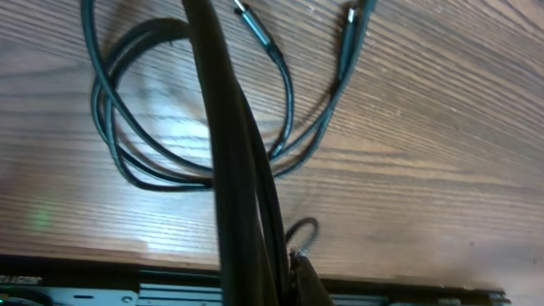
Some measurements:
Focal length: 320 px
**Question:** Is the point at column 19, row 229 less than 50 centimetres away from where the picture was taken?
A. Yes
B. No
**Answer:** A.

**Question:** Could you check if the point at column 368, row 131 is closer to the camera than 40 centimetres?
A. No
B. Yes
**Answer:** B.

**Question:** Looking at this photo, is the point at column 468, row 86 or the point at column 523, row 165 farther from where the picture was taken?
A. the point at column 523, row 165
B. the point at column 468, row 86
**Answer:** A.

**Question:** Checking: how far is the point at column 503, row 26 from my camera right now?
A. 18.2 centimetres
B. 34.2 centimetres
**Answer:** A.

